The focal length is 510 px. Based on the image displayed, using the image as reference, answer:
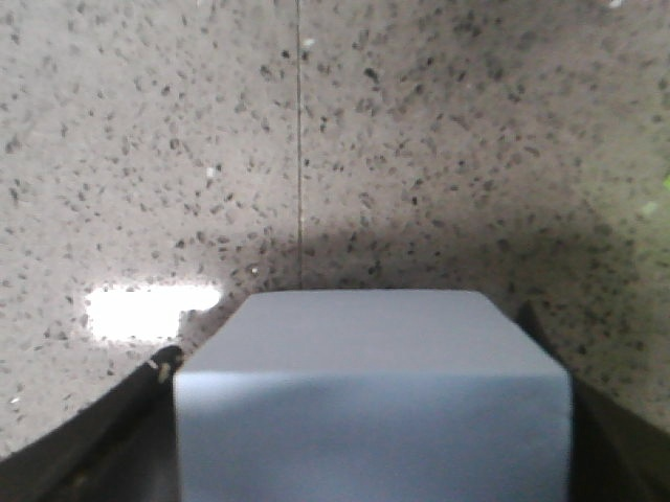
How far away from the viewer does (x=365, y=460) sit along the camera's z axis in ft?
0.257

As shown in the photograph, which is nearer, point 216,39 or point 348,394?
point 348,394

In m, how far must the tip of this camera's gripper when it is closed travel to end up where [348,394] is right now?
0.040

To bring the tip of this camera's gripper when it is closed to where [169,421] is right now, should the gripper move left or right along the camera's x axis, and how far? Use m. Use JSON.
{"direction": "left", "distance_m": 0.034}

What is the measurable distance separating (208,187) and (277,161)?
1.9 cm

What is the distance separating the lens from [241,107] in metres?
0.133

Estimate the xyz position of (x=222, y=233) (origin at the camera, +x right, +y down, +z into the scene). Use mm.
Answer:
(-29, -1, 136)

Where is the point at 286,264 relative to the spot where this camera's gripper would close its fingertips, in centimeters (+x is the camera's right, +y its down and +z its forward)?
(-1.5, -2.5, 2.0)

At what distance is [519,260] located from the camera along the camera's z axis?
0.134 meters

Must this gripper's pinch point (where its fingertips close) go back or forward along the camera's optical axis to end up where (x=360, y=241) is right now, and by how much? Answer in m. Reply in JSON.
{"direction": "forward", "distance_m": 0.019}

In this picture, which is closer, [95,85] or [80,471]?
[80,471]

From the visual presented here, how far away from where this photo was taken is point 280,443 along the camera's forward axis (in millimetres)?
79

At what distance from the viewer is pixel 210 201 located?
0.136 metres

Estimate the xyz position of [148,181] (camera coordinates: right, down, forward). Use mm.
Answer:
(-48, -15, 136)

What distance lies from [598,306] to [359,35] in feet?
0.304

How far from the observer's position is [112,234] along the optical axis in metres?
0.137

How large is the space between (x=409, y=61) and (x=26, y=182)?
10.5 centimetres

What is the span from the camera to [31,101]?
5.32 inches

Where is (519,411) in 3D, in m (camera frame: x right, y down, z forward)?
(0.028, 0.026, 0.078)

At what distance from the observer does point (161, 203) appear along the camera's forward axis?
0.136 meters

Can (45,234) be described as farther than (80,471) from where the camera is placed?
Yes

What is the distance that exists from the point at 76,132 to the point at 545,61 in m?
0.121

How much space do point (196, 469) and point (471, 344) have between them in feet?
0.162

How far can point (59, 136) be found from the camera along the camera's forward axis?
136mm
